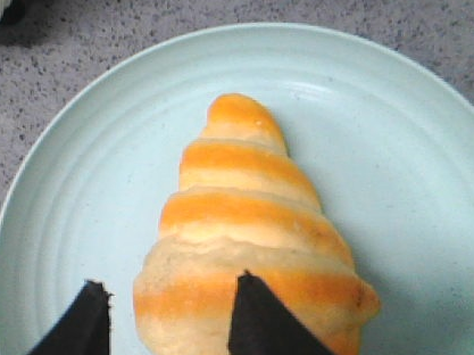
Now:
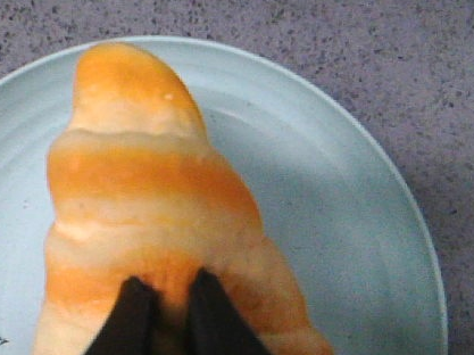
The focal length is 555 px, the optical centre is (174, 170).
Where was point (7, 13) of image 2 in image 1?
[113, 41]
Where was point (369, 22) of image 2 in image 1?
[441, 0]
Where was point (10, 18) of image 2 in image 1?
[116, 45]
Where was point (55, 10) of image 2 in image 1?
[152, 34]
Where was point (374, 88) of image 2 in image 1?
[455, 55]
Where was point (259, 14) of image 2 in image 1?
[333, 9]
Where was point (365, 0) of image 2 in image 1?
out of view
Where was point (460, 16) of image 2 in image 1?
out of view
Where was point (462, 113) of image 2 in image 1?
out of view
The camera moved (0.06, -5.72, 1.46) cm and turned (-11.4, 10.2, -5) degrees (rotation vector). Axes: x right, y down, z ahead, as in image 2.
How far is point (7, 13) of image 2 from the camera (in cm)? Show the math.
Match in image 1: (113, 41)
Lens distortion: small
Corrected for the turn = (113, 41) rotated by (11.4, -10.2, 5) degrees = (19, -100)
Parallax in y = -100 - 13 = -113 px
Pixels from centre = -100 - 170 = -270 px
Depth = (focal length * move down - pixels from centre * move ahead) / parallax = (555 * (-5.72) - (-270) * 1.46) / (-113) = (-3174.6 - (-394.2)) / (-113) = -2780.4 / (-113) = 24.6 cm
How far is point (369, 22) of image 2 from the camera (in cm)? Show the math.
Match in image 1: (441, 0)
Lens distortion: small
Corrected for the turn = (441, 0) rotated by (11.4, -10.2, 5) degrees = (362, -92)
Parallax in y = -92 - 22 = -114 px
Pixels from centre = -92 - 170 = -262 px
Depth = (focal length * move down - pixels from centre * move ahead) / parallax = (555 * (-5.72) - (-262) * 1.46) / (-114) = (-3174.6 - (-382.52)) / (-114) = -2792.08 / (-114) = 24.5 cm
